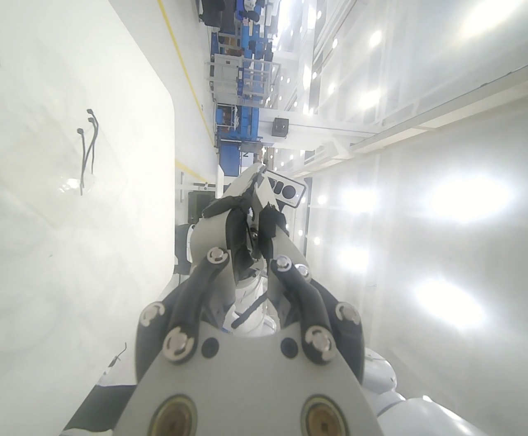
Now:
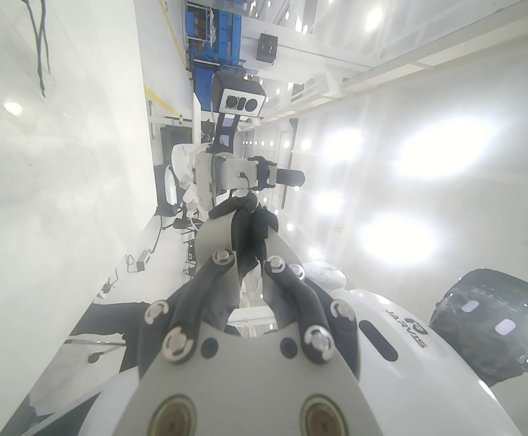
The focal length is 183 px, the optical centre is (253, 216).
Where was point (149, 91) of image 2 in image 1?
[182, 164]
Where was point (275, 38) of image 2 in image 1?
[287, 119]
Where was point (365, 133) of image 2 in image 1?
[381, 187]
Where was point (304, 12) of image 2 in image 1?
[309, 100]
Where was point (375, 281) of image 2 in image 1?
[433, 360]
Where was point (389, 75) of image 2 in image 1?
[394, 138]
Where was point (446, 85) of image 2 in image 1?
[455, 142]
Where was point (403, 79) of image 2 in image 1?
[409, 140]
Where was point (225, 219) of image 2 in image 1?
moved
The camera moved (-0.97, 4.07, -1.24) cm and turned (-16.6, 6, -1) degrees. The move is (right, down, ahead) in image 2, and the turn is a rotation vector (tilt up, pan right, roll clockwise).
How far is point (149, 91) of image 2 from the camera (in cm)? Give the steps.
Match in image 1: (182, 164)
Lens distortion: small
Corrected for the turn = (182, 164) rotated by (16.6, -6, 1) degrees = (148, 93)
Shift in y = 93 - 91 = 2 px, too small to triangulate
Depth by eye ≈ 239.7 cm
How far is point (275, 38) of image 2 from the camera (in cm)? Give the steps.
Match in image 1: (287, 119)
Lens distortion: small
Corrected for the turn = (287, 119) rotated by (16.6, -6, 1) degrees = (276, 39)
Shift in x = 276 - 275 = 1 px, too small to triangulate
Depth by eye ≈ 463.0 cm
